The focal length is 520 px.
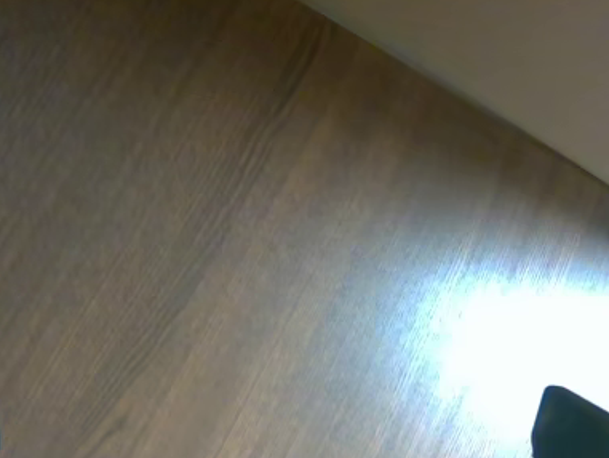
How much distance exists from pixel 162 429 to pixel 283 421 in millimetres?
94

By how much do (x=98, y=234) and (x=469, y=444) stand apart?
34.9 cm

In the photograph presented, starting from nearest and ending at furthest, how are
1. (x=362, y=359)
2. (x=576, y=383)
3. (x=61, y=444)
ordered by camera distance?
(x=61, y=444) → (x=362, y=359) → (x=576, y=383)

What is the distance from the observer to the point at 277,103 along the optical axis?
1.446 feet

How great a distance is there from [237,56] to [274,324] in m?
0.226

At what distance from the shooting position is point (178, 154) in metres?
0.416

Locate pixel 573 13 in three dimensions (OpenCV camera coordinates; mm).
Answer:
(174, -140, 347)

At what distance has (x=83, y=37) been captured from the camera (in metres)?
0.410

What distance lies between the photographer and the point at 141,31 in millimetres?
421

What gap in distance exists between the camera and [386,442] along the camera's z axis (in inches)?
16.84

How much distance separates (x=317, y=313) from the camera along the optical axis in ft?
1.402

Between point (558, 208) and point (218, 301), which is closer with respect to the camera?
point (218, 301)

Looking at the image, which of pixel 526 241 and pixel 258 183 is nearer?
pixel 258 183

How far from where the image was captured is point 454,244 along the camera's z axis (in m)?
0.462

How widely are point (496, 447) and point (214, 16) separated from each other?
0.436 meters

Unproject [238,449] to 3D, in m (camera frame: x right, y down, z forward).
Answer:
(-0.051, 0.170, 0.400)

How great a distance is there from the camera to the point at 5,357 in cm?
36.9

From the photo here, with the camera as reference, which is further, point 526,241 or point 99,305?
point 526,241

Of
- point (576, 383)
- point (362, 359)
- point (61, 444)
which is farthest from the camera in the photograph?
point (576, 383)

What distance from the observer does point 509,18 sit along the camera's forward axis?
375 millimetres

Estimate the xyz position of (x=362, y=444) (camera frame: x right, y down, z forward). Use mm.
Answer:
(46, 173, 423)

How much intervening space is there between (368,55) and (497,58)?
0.109 metres

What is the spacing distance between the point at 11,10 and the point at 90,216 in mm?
181
